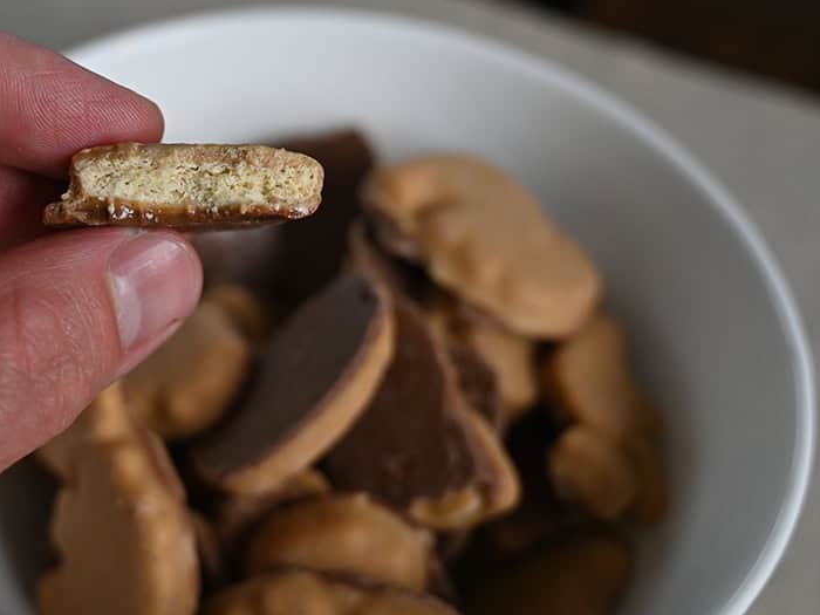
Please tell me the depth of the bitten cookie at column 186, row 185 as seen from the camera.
Around 0.216 m.
